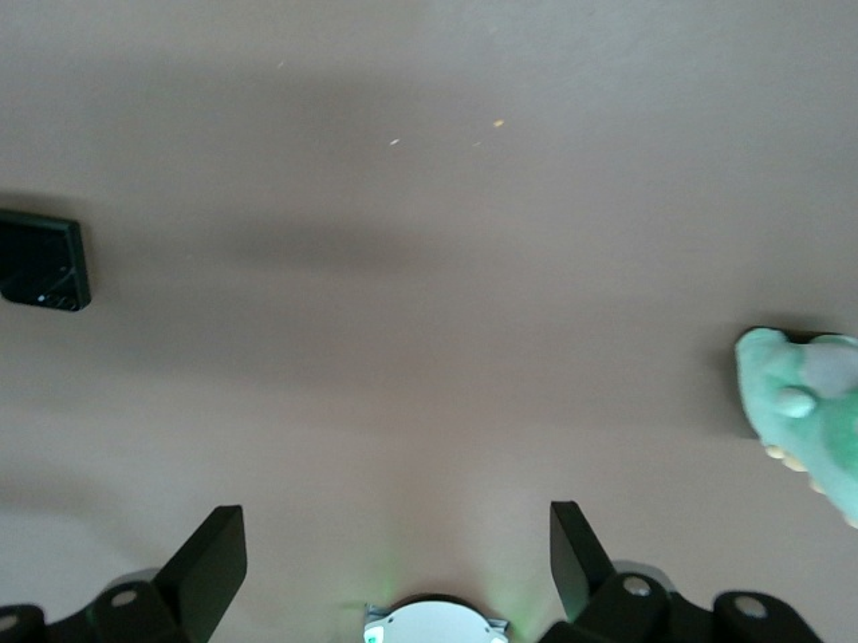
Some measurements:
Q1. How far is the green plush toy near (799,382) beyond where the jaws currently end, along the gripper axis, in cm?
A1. 23.6 centimetres

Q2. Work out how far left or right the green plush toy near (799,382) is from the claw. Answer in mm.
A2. 301 millimetres to the right

